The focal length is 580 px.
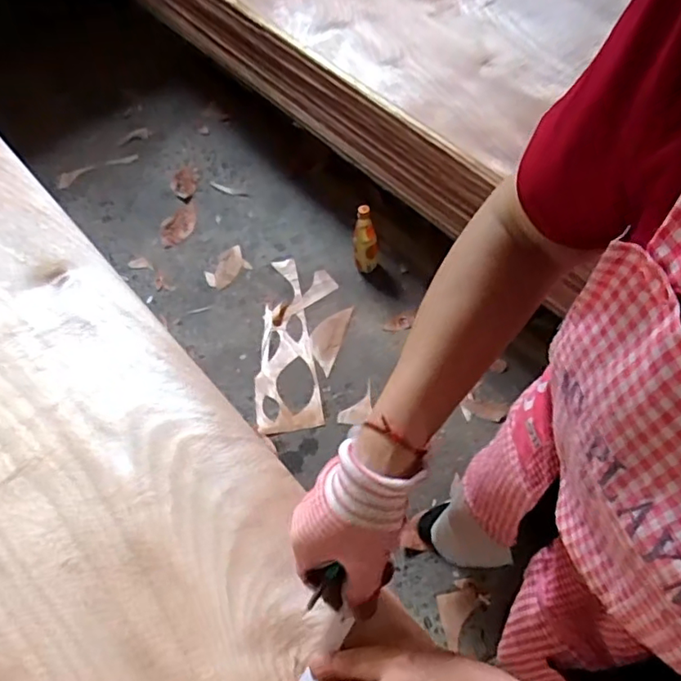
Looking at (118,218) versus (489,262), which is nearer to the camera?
(489,262)

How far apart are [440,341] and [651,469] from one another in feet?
0.539

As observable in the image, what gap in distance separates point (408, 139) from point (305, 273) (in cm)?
49.1

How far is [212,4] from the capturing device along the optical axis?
1.632 metres

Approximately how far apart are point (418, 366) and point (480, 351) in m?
0.050

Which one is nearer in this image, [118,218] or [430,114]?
[430,114]

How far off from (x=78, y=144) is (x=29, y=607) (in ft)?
6.207

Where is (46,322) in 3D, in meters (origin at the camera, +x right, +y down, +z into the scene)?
(-0.302, -0.018, 0.600)

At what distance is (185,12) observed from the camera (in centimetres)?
178.0

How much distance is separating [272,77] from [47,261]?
1124mm

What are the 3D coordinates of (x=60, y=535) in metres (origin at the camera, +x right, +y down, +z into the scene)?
(-0.223, 0.155, 0.460)

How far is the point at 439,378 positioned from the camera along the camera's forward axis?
15.34 inches

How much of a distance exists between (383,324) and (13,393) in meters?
1.060

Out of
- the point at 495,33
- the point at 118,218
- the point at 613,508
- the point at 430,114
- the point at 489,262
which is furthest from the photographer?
the point at 118,218

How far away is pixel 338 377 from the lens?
142.7cm

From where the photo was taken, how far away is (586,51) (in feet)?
4.308

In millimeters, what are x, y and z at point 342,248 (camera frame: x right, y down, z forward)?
(7, -256, 1635)

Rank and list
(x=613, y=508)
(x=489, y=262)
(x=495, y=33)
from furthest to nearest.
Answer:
1. (x=495, y=33)
2. (x=489, y=262)
3. (x=613, y=508)

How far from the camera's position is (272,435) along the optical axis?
1.351 metres

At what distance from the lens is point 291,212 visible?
177.0 cm

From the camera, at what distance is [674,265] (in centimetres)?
24.0

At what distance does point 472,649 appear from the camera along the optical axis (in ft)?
3.546

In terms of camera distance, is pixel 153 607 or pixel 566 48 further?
pixel 566 48
